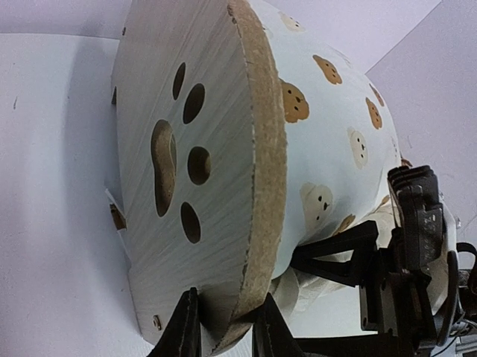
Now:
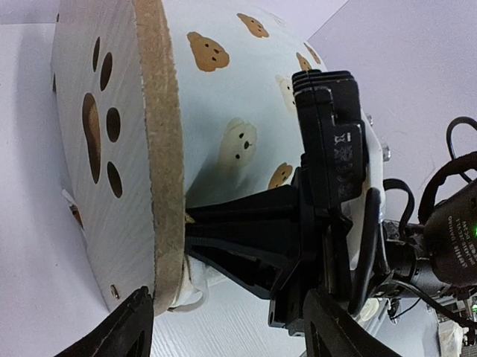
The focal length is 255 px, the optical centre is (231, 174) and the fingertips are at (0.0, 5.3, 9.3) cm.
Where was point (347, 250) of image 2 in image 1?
[429, 299]
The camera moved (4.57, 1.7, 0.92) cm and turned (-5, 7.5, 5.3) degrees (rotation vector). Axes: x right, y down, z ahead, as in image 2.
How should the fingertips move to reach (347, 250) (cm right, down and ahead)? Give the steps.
Same point in image 1: (429, 299)
Lens distortion: too large to triangulate
Depth: about 11.8 cm
Right of the camera: about 6.0 cm
Down from the camera: about 3.9 cm
From the fingertips = (right, down, depth) - fingertips = (6.0, 3.9, 11.8) - (0.0, 5.3, 9.3) = (6.0, -1.4, 2.5) cm
Would the fingertips close on that exact spot? no
